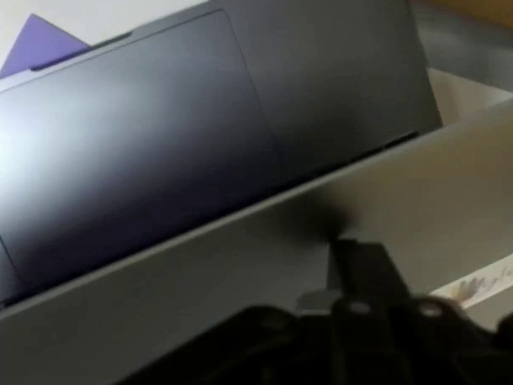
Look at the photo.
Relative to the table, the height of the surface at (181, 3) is 0 cm.
